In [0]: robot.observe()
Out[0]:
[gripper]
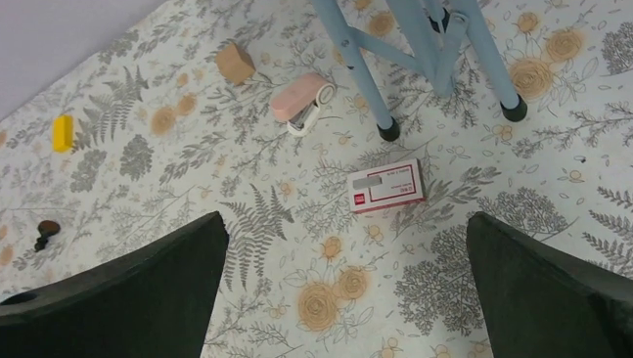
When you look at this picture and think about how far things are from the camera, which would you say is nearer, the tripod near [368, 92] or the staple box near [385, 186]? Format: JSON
{"answer": "tripod"}
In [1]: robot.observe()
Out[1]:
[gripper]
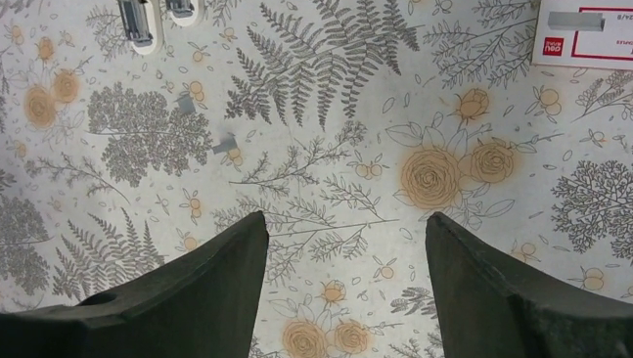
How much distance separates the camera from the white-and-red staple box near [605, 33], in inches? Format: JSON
{"answer_in": 8.5}
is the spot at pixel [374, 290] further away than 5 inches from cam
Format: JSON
{"answer": true}
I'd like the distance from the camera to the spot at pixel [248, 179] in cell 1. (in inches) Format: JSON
{"answer_in": 13.4}
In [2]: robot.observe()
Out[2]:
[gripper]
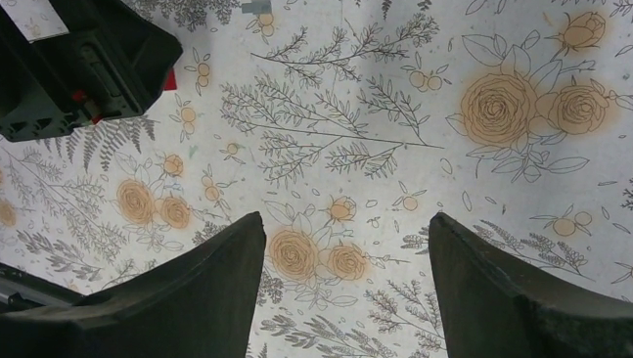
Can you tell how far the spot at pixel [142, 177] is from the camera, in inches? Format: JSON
{"answer_in": 13.9}
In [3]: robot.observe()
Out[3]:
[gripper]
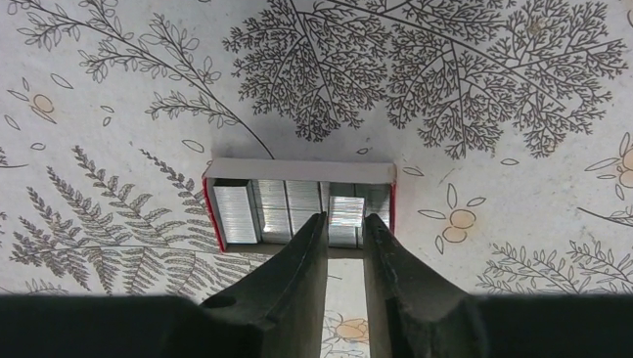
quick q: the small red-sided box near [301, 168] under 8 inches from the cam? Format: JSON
{"answer": true}
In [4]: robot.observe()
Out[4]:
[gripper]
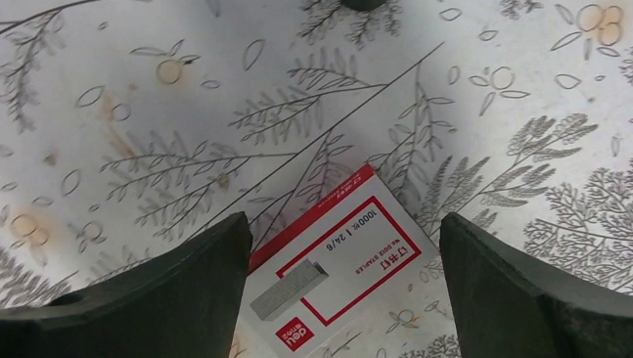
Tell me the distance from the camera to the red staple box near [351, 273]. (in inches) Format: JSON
{"answer_in": 6.1}
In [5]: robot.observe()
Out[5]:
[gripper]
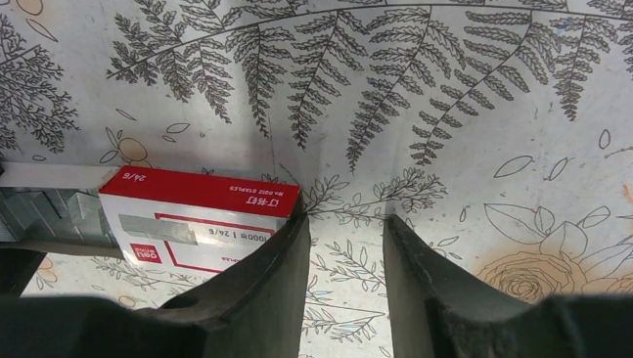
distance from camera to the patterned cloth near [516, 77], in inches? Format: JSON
{"answer_in": 4.4}
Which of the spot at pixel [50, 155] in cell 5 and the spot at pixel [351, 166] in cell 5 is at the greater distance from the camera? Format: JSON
{"answer": "spot at pixel [50, 155] in cell 5"}
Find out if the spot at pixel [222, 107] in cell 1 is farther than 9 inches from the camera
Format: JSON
{"answer": true}
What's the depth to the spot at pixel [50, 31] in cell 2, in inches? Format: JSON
{"answer_in": 13.8}
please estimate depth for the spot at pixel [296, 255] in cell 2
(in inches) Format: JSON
{"answer_in": 12.3}
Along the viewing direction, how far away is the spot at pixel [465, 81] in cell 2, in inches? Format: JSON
{"answer_in": 9.2}
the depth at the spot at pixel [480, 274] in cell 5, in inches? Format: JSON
{"answer_in": 6.2}
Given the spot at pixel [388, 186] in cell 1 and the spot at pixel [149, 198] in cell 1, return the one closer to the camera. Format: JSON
{"answer": "spot at pixel [388, 186] in cell 1"}
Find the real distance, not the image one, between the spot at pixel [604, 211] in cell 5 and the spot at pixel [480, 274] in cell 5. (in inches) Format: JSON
{"answer_in": 1.9}
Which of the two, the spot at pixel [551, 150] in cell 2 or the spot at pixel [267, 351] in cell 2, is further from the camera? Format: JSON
{"answer": "spot at pixel [267, 351] in cell 2"}
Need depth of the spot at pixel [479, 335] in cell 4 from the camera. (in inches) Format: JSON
{"answer_in": 4.1}
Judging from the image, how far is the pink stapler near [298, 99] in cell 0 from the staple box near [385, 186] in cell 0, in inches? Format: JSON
{"answer_in": 4.7}
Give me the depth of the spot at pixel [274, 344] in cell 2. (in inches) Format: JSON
{"answer_in": 13.6}
